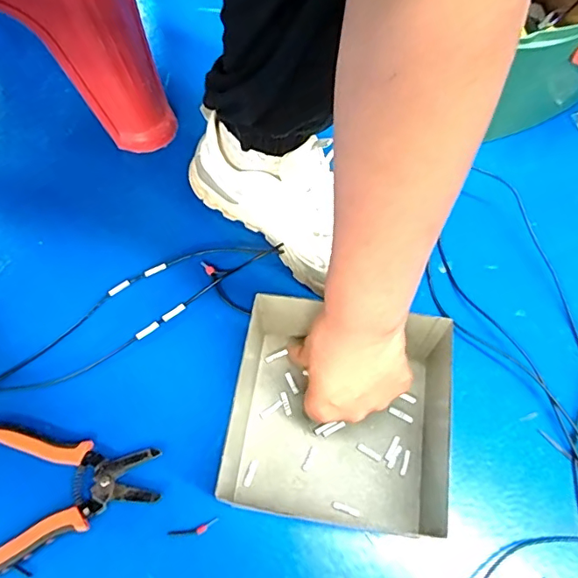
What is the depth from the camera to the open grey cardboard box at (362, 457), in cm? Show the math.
Edge pixels: (232, 401), (450, 431)
Physical span across the line of sight: about 17.4 cm
Span in pixels = sqrt((450 - 232)^2 + (431 - 401)^2) = 220 px
Focal length: about 510 px
Depth = focal length * physical span / span in pixels = 510 * 17.4 / 220 = 40.3 cm
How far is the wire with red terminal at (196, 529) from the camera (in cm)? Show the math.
Edge pixels: (168, 535), (217, 520)
Physical span across the line of sight: about 4.1 cm
Span in pixels = sqrt((217 - 168)^2 + (535 - 520)^2) = 51 px
Depth = focal length * physical span / span in pixels = 510 * 4.1 / 51 = 41.0 cm
